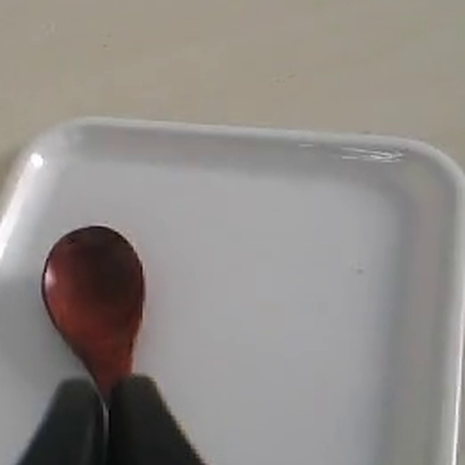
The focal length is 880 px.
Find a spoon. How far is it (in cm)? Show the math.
Pixel: (91, 271)
Opposite edges: (48, 313), (141, 313)
Apparent span = 141 - 48 = 93 px
Actual span ≈ 3.6 cm
Distance = focal length · actual span / apparent span = 880 · 3.6 / 93 = 34.1 cm
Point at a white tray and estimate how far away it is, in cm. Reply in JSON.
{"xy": [305, 257], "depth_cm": 35.7}
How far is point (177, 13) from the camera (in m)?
0.47
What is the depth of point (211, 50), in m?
0.45
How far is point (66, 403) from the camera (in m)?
0.11
